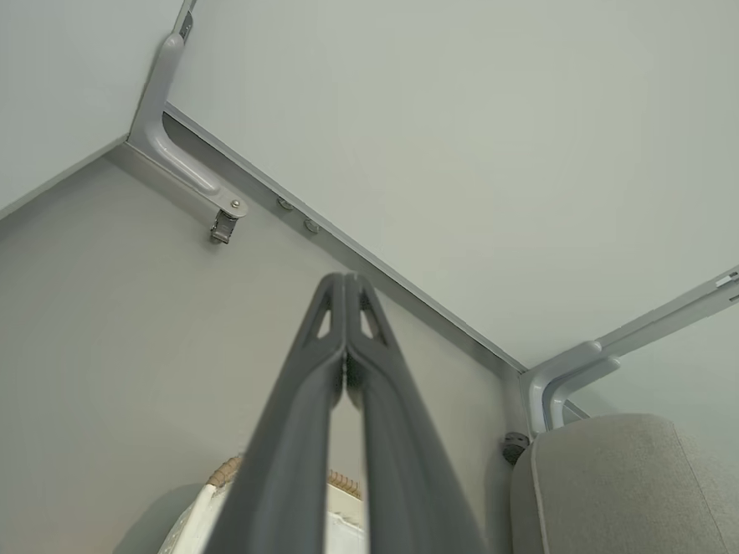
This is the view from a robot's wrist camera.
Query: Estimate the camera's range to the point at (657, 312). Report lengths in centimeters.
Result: 85.3 centimetres
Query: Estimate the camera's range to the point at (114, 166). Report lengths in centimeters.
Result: 68.1 centimetres
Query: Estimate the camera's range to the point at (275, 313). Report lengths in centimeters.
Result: 71.6 centimetres
